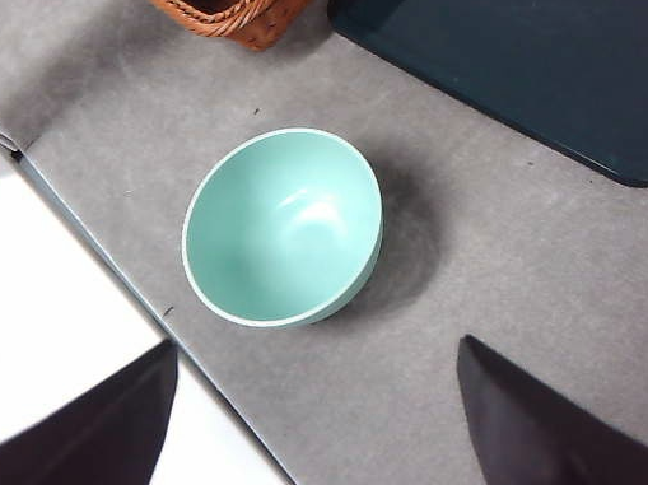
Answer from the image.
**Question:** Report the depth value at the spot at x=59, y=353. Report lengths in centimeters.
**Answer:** Close to 40.0 centimeters.

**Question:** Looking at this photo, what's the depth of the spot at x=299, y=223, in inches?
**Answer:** Estimated at 14.7 inches.

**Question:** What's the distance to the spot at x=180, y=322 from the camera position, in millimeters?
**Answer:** The depth is 380 millimeters.

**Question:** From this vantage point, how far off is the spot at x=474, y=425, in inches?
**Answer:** About 4.4 inches from the camera.

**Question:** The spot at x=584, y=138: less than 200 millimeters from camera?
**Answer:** no

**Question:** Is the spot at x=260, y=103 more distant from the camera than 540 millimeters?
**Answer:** no

